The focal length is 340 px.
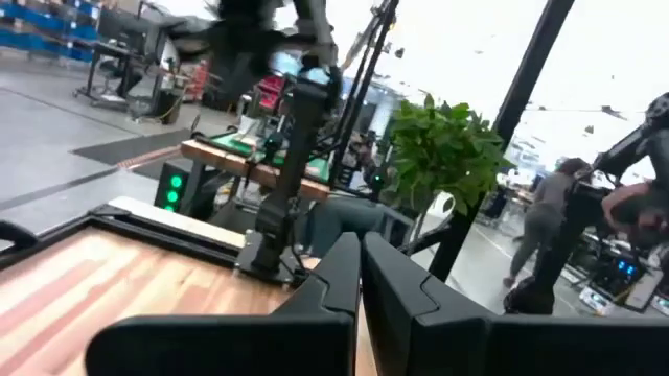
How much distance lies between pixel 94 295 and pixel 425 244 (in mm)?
606

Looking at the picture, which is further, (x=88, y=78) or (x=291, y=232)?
(x=88, y=78)

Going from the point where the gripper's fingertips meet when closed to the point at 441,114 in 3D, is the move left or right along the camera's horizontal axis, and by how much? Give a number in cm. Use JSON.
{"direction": "right", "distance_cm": 16.0}

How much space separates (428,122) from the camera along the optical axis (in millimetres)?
548

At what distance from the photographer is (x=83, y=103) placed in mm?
4899

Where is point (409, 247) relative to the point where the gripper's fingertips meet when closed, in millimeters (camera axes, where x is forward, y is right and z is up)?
(582, 138, -96)

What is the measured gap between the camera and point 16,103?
154.68 inches

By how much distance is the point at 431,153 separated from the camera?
55.8cm

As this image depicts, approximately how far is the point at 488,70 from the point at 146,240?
4.75m

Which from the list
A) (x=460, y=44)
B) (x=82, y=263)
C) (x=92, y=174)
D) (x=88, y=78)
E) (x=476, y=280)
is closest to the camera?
(x=82, y=263)

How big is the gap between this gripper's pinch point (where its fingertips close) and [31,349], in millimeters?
505

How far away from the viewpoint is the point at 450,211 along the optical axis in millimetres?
670

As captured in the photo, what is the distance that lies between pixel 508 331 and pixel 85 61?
6.67m

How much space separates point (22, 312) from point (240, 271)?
1.139 feet

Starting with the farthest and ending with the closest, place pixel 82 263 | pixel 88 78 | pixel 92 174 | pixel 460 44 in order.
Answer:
pixel 88 78 > pixel 460 44 > pixel 92 174 > pixel 82 263

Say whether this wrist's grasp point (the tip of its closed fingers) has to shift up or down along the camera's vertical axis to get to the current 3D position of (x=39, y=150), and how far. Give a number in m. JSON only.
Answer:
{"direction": "up", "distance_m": 0.379}

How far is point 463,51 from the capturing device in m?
4.47

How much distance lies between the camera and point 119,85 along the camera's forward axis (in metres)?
5.22

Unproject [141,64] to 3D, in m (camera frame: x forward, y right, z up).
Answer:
(5.269, -3.064, 1.992)

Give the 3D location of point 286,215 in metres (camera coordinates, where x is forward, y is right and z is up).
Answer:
(0.716, -0.105, -0.052)

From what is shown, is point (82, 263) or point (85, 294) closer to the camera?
point (85, 294)

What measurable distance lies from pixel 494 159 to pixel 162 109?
19.381ft

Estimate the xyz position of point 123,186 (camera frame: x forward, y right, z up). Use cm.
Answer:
(295.7, -187.3, 3.9)

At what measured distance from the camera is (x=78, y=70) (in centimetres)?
520.6

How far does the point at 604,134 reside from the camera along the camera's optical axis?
4.50 meters

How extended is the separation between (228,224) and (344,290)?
7.657 feet

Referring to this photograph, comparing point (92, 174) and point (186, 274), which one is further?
point (92, 174)
